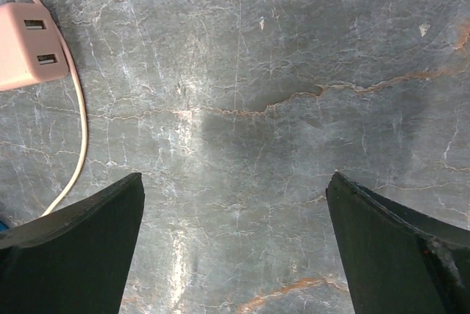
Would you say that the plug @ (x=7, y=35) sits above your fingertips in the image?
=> yes
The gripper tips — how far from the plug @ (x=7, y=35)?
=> roughly 13.6 centimetres
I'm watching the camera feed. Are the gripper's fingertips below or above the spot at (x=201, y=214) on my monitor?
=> above
